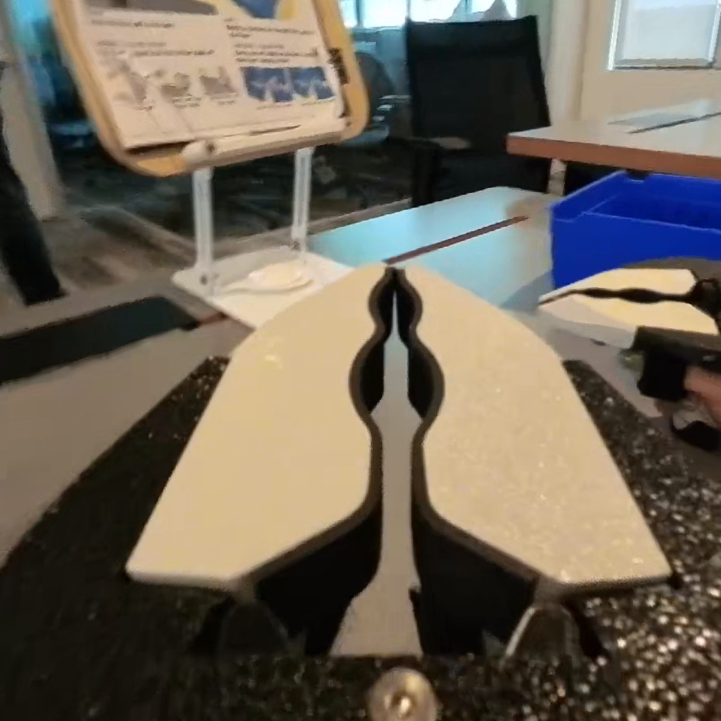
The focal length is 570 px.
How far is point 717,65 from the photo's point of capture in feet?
11.319

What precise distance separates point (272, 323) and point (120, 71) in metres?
0.445

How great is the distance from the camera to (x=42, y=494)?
36.5cm

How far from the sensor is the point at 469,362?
9.5cm

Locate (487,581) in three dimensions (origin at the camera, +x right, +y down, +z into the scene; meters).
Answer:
(0.015, 0.026, 0.070)

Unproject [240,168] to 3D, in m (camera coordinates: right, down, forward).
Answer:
(-0.674, -1.102, 3.205)

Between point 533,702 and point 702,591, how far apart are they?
0.025m

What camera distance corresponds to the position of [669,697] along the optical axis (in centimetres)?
5.2

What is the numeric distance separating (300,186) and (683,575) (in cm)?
65.6

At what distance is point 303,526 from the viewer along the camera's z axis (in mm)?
72

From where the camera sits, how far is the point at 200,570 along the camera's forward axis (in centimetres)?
6.8

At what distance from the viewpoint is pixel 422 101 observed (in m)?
1.572

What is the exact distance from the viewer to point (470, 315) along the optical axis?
106 millimetres

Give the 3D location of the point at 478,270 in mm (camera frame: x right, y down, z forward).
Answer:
(142, -109, 666)

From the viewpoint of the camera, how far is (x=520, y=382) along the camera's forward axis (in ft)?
0.298
